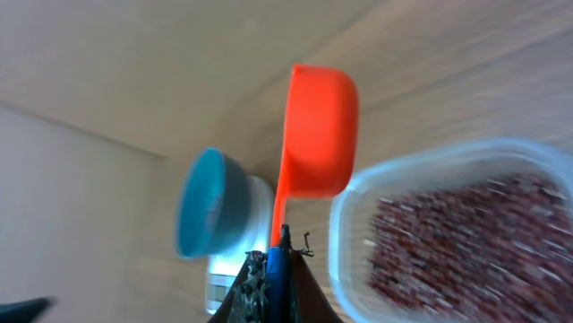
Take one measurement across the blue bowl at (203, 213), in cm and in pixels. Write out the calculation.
Actual span: about 13.8 cm
Opposite edges: (207, 254), (222, 154)
Span in pixels = sqrt((222 - 207)^2 + (254 - 154)^2) = 101 px
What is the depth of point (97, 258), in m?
1.00
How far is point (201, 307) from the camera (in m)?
0.54
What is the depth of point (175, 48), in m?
0.55
